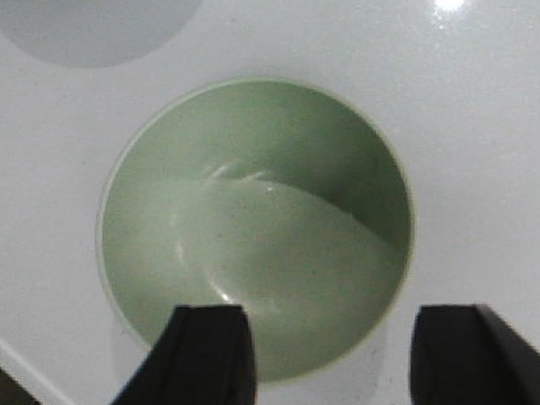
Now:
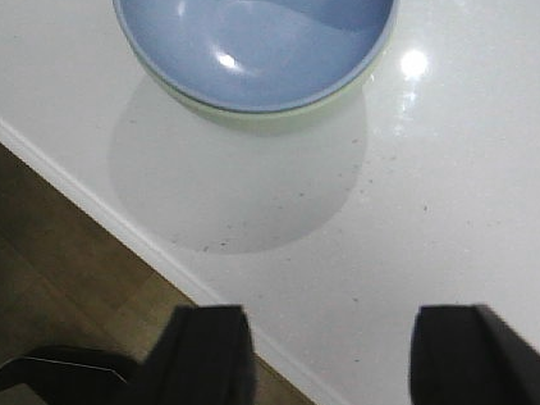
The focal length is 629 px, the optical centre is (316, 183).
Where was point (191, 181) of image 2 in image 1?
hidden
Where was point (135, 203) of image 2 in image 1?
out of view
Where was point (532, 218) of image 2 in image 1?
out of view
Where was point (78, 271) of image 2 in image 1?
hidden
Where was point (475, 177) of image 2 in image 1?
hidden
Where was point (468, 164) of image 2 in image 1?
hidden
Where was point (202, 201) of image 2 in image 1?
out of view
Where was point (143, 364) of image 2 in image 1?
on the gripper
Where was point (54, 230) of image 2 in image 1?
hidden
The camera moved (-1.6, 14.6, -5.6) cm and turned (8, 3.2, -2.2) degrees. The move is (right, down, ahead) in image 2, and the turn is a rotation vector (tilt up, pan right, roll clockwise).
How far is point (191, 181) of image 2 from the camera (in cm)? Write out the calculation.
In image 1: hidden, so can't triangulate
Estimated depth ≈ 33.9 cm
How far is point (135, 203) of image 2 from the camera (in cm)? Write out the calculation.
In image 1: out of view, so can't triangulate
Estimated depth ≈ 33.4 cm
